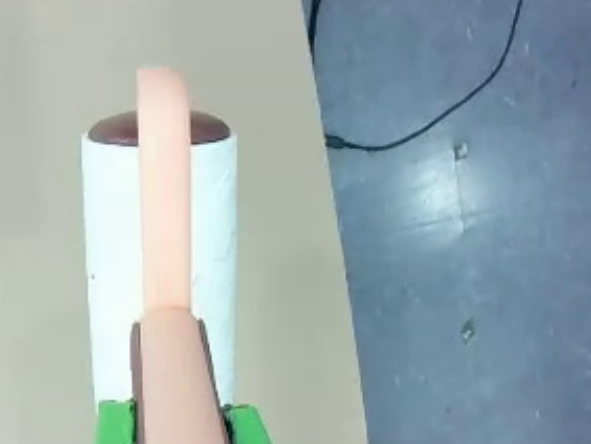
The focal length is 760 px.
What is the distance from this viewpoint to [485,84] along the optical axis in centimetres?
128.4

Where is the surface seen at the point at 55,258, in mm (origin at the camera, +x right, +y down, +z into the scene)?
(-117, 18, 359)

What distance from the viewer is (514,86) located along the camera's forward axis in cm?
129.2

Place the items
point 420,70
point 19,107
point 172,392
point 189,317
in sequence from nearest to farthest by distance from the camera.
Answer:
point 172,392, point 189,317, point 19,107, point 420,70

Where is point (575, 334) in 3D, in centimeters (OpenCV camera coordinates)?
(55.8, 21.5, 142.5)

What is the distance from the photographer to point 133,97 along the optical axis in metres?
0.347

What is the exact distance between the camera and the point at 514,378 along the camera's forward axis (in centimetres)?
142.8

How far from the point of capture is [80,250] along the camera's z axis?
360 millimetres

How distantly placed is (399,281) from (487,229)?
187 mm

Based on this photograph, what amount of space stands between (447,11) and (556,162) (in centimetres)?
34.0

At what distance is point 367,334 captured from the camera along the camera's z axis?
1.359 metres

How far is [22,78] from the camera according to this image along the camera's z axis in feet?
1.105

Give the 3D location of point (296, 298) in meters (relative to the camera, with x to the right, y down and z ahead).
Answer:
(0.001, 0.038, 0.381)

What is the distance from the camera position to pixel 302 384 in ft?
1.289

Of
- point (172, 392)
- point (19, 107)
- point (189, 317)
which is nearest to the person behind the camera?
point (172, 392)

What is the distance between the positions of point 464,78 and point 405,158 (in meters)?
0.173

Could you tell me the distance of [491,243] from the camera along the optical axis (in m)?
1.353

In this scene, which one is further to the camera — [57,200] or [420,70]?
[420,70]

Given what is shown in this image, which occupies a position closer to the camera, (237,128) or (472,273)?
(237,128)

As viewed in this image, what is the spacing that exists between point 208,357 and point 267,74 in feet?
0.728

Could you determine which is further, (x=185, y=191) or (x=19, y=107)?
(x=19, y=107)

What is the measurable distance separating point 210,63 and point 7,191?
116mm

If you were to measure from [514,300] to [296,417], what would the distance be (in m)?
1.073
